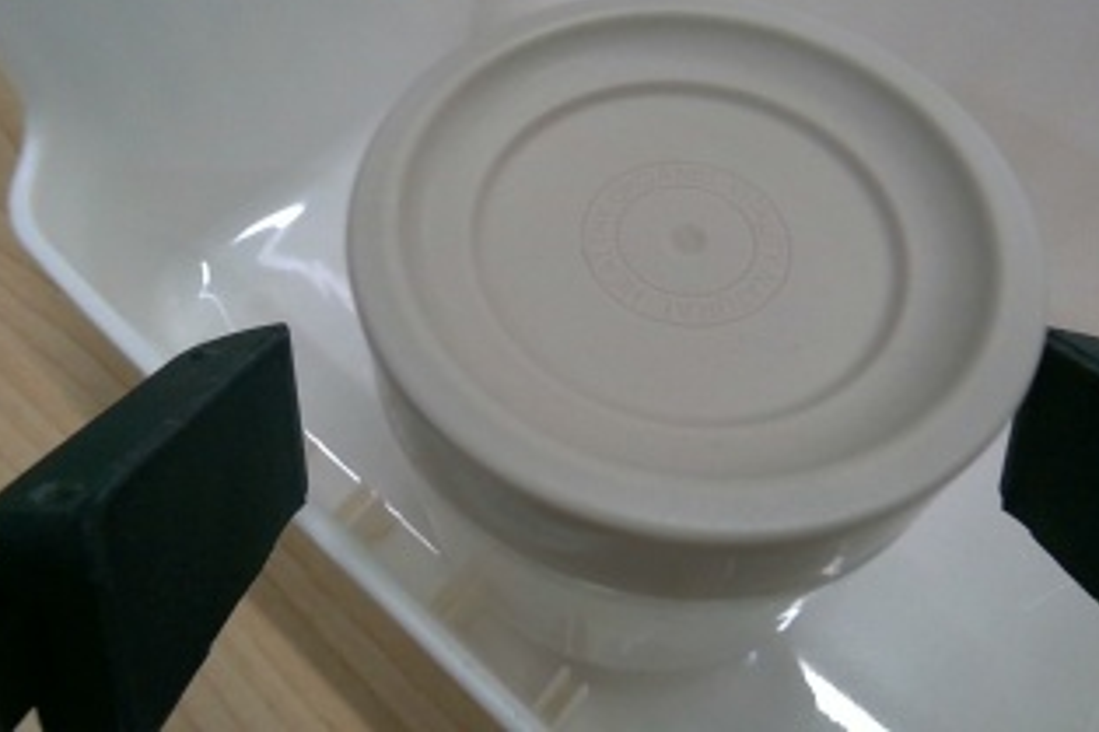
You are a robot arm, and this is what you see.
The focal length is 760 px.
Edge to edge, the white lid at (694, 243) spans 7.5 centimeters.
The white lid at (694, 243) lies at roughly 9.1 centimeters from the camera.
